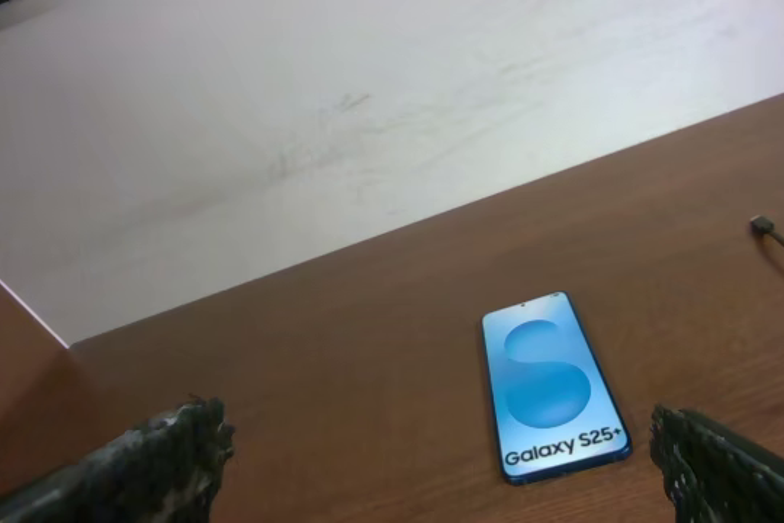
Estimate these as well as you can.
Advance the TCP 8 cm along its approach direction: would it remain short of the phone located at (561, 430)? yes
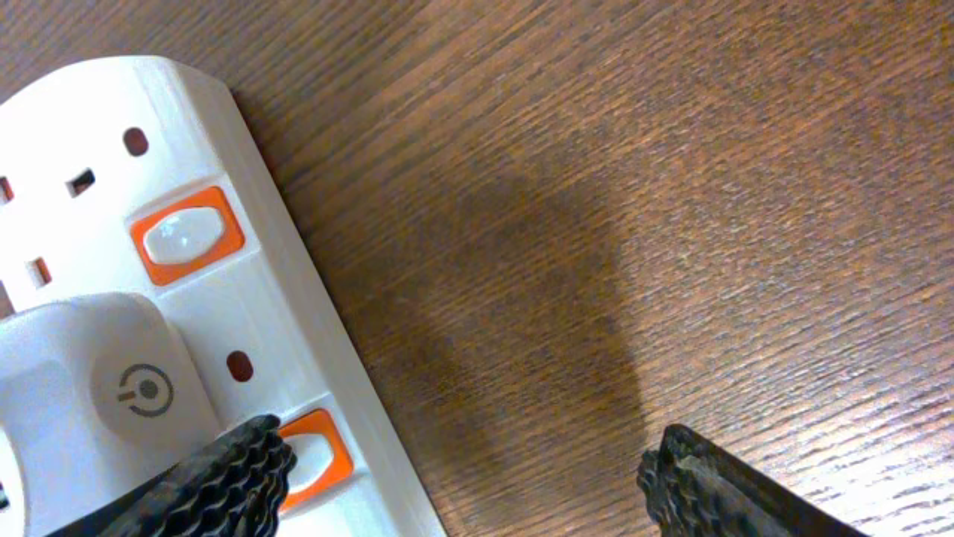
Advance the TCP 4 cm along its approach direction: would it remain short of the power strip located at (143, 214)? no
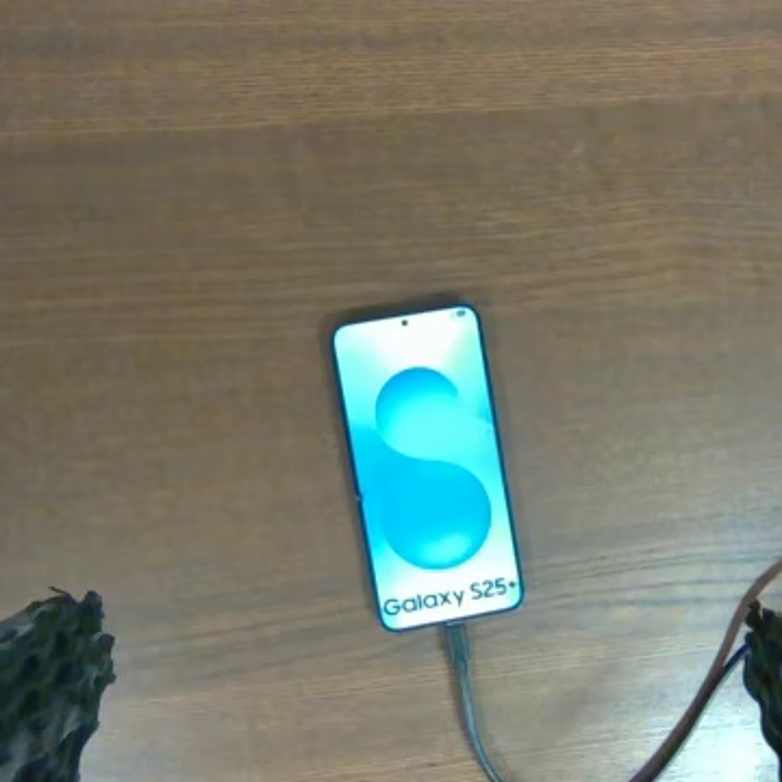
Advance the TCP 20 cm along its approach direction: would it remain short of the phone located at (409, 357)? yes
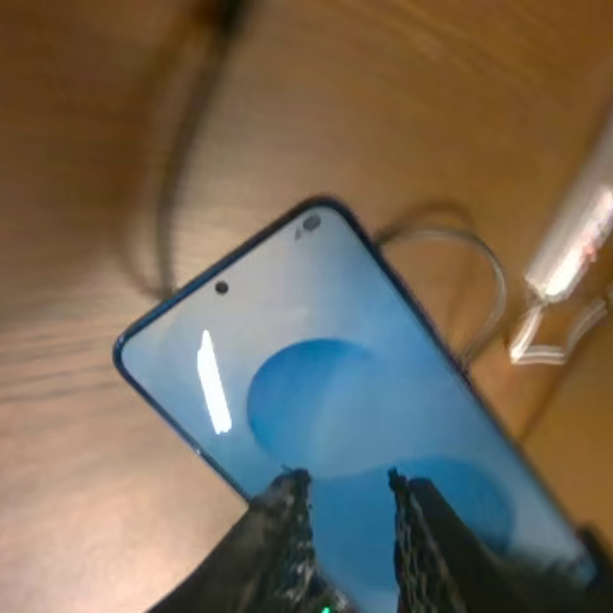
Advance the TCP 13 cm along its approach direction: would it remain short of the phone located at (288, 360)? no
